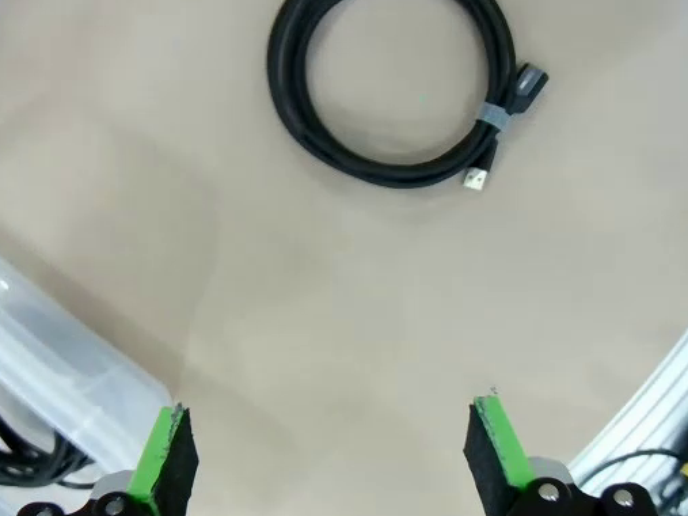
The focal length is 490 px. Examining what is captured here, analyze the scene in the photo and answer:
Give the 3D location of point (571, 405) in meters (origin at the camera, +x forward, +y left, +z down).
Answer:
(0.331, -0.172, 0.108)

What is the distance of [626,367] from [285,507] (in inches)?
11.48

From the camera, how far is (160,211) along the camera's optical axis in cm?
31.8

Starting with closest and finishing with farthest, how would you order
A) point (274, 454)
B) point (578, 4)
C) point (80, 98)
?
point (578, 4) → point (80, 98) → point (274, 454)

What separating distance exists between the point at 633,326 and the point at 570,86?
6.90 inches

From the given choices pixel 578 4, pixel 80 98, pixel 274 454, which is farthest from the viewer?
pixel 274 454

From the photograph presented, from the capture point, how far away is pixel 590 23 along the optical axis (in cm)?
27.3

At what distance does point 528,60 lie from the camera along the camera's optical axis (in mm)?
282

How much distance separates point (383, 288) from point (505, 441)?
0.692 ft

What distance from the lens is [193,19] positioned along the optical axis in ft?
0.950

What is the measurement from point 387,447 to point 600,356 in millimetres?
172

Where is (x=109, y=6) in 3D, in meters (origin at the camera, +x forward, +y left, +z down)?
(0.289, 0.163, -0.180)

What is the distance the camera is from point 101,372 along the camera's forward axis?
0.296 meters

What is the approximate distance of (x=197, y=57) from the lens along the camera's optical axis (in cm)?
29.5

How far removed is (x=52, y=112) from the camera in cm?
30.7

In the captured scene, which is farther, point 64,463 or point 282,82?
point 64,463

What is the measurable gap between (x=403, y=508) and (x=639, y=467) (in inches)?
14.21

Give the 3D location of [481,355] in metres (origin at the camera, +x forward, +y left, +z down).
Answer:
(0.326, -0.095, 0.066)

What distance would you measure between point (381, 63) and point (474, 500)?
0.332m

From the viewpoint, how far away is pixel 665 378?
474 mm

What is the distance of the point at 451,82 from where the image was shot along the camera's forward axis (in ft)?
0.949

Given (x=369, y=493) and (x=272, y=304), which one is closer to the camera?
(x=272, y=304)

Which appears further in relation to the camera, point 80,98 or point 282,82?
point 80,98
